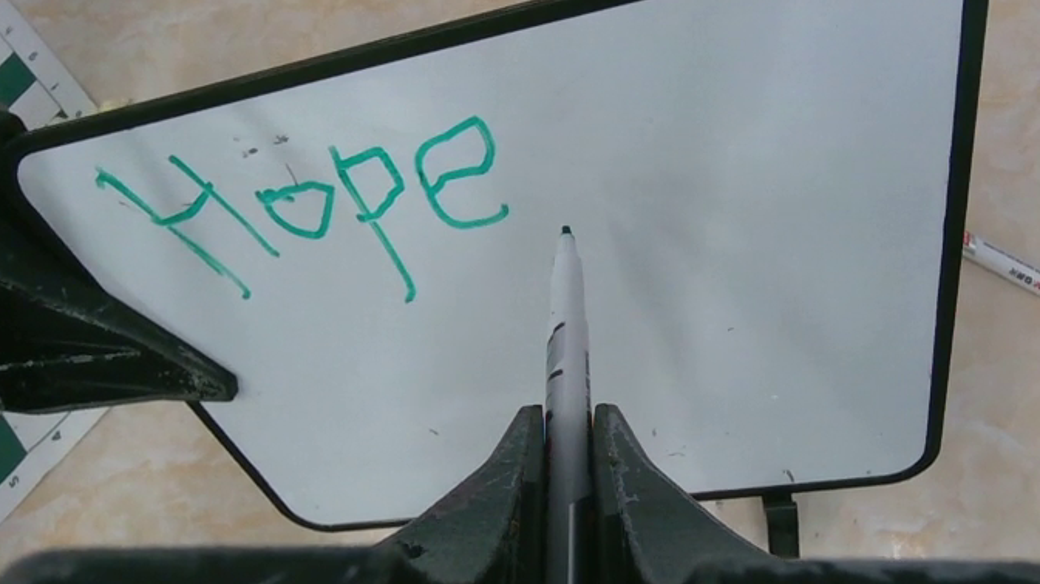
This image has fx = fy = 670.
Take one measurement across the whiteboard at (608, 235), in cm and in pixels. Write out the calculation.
Real size ≈ 30.3 cm
Opposite edges: (97, 279), (962, 205)
Size in pixels = √((962 - 97)² + (279 - 205)²) = 868 px
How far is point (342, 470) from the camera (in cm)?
29.8
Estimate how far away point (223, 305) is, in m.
0.249
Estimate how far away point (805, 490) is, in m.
0.291
